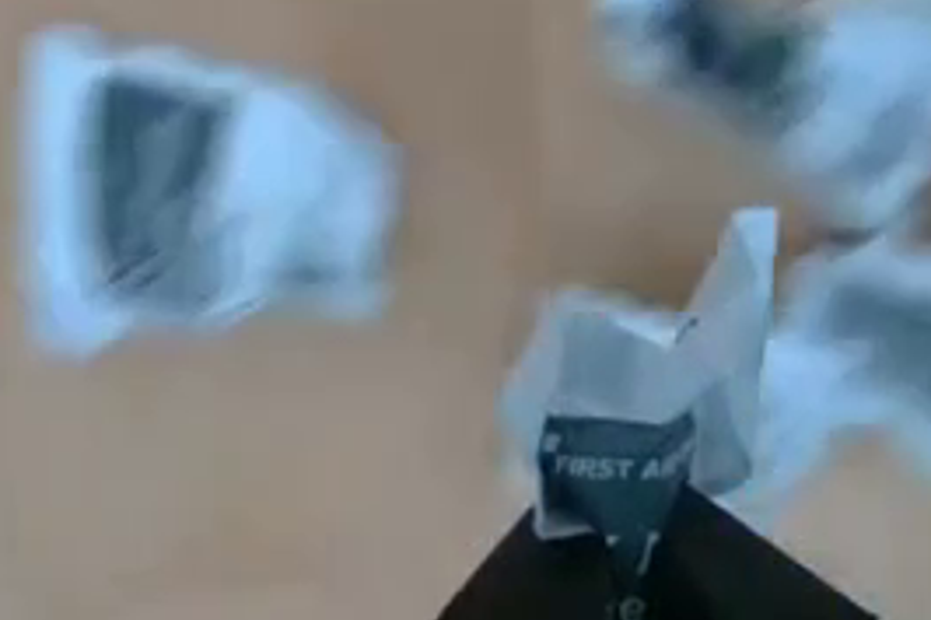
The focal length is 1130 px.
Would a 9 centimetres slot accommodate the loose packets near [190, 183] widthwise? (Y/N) Y
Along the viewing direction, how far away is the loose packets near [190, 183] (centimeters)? Around 17.0 centimetres.
